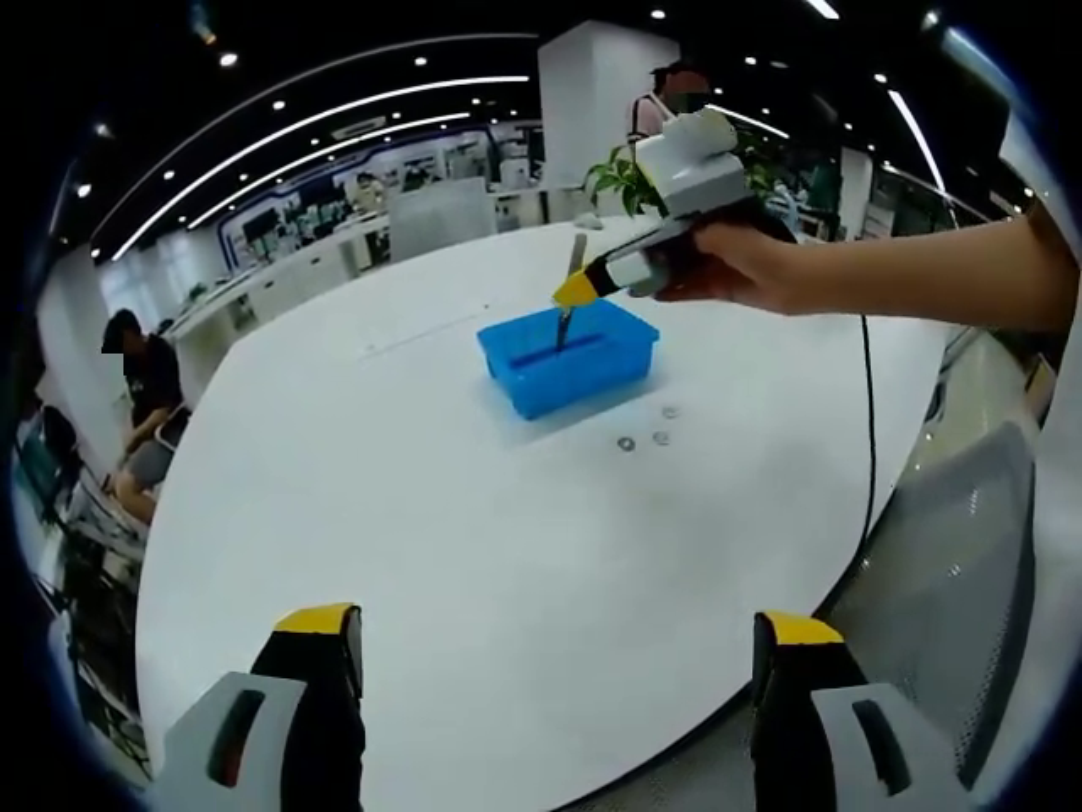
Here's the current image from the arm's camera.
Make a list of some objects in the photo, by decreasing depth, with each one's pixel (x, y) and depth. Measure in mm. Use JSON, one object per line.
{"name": "gray mesh chair", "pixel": [443, 213], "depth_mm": 1217}
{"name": "green potted plant", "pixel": [619, 175], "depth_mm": 582}
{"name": "blue plastic bin", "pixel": [607, 345], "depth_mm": 439}

